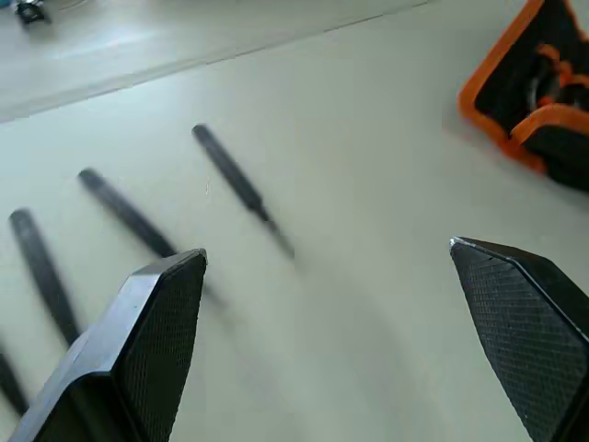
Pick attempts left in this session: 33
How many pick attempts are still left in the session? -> There are 33 pick attempts left in the session.
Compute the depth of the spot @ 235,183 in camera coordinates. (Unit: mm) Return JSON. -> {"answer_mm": 185}
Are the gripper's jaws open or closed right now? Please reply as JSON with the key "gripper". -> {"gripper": "open"}
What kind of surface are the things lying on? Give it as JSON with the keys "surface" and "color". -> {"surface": "flat, smooth surface", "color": "off-white"}
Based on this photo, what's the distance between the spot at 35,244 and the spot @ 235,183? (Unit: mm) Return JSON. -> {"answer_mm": 93}
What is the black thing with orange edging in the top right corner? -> A fabric pouch or case
